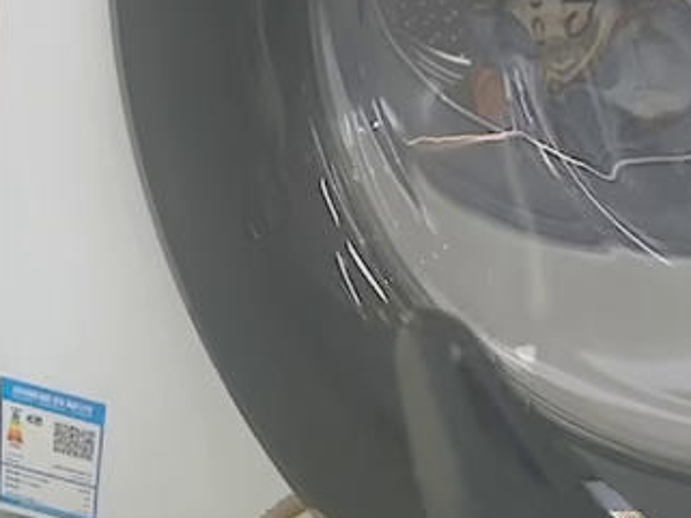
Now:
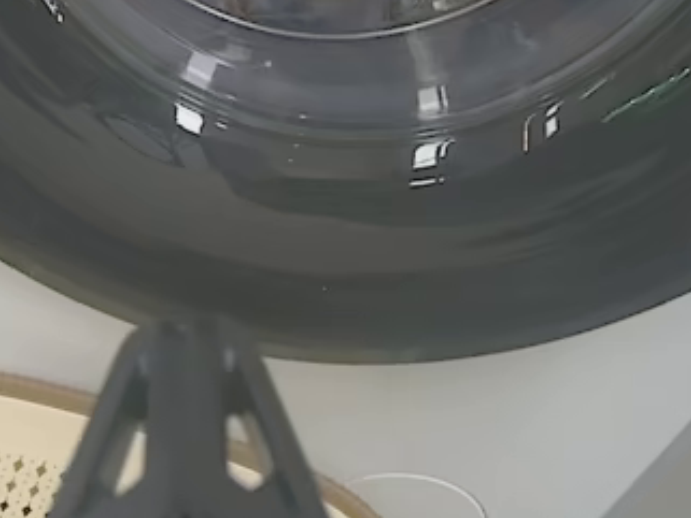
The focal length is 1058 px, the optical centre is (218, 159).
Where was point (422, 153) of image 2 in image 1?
out of view
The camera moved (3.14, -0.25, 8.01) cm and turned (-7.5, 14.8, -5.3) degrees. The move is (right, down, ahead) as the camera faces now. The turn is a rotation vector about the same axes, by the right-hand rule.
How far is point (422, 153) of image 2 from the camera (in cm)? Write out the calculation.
Same point in image 1: out of view, so can't triangulate
Estimated depth ≈ 43.0 cm
